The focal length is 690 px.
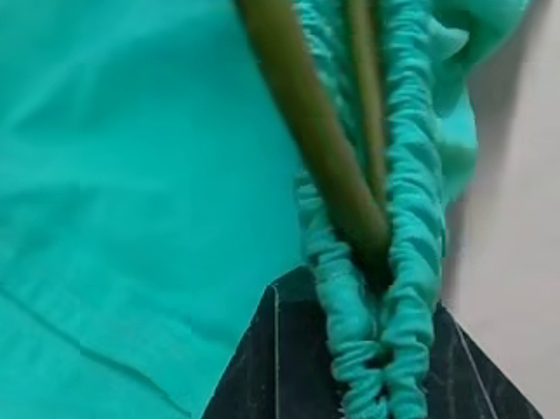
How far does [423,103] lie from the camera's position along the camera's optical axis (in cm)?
7.4

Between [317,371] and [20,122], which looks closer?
[317,371]

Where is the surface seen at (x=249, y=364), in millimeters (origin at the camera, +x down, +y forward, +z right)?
(15, 68, -3)

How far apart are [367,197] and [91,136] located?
105 millimetres

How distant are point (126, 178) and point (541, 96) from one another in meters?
0.12

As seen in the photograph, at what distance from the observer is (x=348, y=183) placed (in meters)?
0.07

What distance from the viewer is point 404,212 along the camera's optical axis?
0.07m

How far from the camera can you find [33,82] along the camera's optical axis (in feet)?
0.54

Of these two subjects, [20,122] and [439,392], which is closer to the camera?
[439,392]

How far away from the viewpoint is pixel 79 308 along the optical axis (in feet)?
0.48

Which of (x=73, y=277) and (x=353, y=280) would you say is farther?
(x=73, y=277)

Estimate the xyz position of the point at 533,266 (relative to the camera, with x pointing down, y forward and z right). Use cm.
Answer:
(1.5, 17.6, 6.6)

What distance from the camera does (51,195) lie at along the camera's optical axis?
0.15 meters

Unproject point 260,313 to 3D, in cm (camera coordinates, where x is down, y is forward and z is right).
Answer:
(1.1, 7.3, -0.2)

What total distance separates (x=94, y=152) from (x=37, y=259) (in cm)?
2.7

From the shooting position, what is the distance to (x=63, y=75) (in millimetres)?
162

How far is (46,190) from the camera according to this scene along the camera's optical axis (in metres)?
0.15

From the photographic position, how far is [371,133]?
7.2 cm

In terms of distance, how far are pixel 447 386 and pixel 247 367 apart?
0.02 meters

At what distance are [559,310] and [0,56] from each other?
0.15m

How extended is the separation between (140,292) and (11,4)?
0.274ft
